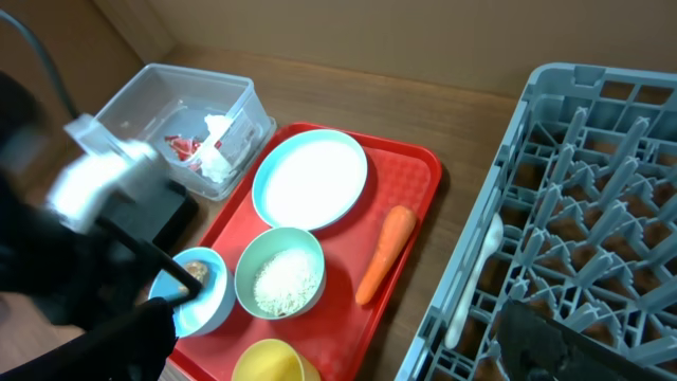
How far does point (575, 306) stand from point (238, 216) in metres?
0.45

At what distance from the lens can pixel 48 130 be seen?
2.568 feet

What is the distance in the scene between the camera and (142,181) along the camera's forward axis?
25.4 centimetres

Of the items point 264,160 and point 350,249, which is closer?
point 350,249

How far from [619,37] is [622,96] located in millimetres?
65

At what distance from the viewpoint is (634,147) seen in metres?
0.37

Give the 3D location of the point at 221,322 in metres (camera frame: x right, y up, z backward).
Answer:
(-0.148, -0.173, -0.445)

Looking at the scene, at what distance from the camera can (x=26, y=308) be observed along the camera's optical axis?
0.57 m

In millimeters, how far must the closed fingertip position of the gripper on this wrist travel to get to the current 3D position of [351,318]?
335

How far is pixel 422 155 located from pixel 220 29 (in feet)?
1.91

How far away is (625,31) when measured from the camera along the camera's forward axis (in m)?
0.37

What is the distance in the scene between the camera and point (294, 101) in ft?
2.17

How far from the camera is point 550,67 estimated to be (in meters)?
0.40

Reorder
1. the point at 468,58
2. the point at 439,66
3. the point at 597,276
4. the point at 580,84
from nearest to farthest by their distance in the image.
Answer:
the point at 597,276 → the point at 580,84 → the point at 468,58 → the point at 439,66

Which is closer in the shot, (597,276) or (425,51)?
(597,276)

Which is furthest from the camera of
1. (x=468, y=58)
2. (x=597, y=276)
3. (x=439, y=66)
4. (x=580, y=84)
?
(x=439, y=66)

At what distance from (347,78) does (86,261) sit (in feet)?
1.76

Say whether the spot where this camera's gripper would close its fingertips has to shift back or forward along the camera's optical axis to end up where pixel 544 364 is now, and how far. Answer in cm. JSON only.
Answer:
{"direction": "back", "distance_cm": 1.9}

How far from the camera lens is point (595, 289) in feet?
1.11

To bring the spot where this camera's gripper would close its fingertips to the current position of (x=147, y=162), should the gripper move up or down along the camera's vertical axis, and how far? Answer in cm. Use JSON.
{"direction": "up", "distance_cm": 5.5}

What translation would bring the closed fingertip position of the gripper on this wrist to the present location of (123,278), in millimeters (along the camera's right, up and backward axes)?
(-141, -25, -132)

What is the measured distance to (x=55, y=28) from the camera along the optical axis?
0.74 m

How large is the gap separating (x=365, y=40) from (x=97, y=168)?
18.43 inches

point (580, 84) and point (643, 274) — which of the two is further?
point (580, 84)

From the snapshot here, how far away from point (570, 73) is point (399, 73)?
272mm

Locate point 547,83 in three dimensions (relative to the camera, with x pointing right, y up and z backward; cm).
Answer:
(25.7, 12.9, -41.1)

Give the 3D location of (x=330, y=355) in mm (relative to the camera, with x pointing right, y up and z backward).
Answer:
(-5, -189, -392)
